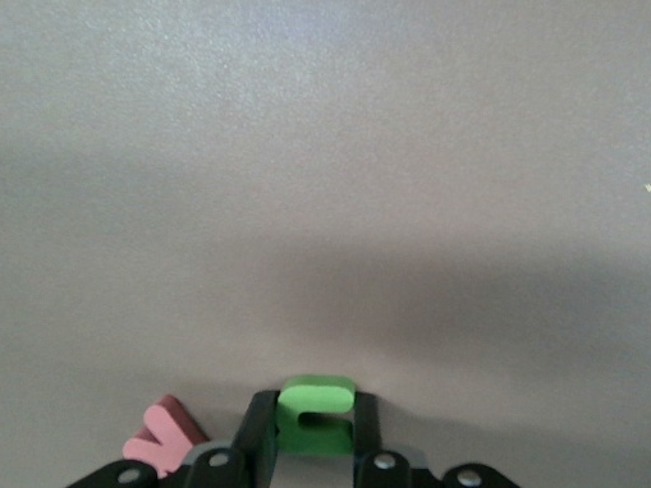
The spot at pixel 499,461 is at a depth of 0.15 m.
Seen from the camera, the spot at pixel 87,162 lies at a depth of 0.16 m.
Measured from the camera, the spot at pixel 379,414 is 0.16 m away.
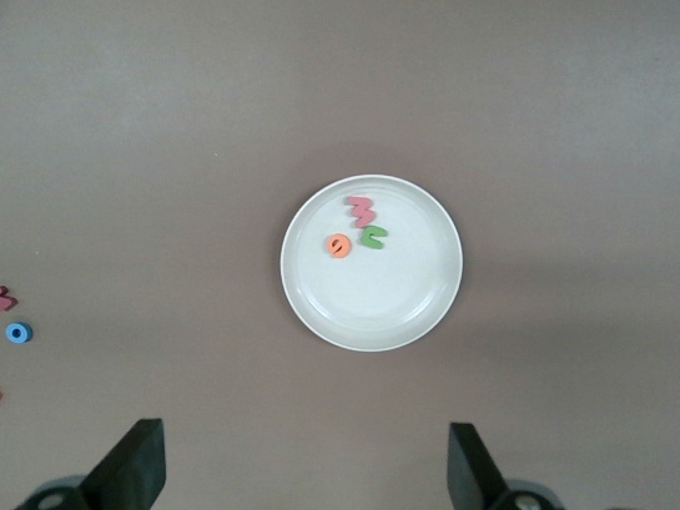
The spot at pixel 56,365 is at a depth of 0.58 m.
Seen from the camera, the spot at pixel 418,247 lies at a depth of 0.54 m.
Measured from the camera, the spot at pixel 215,14 is 0.50 m away.
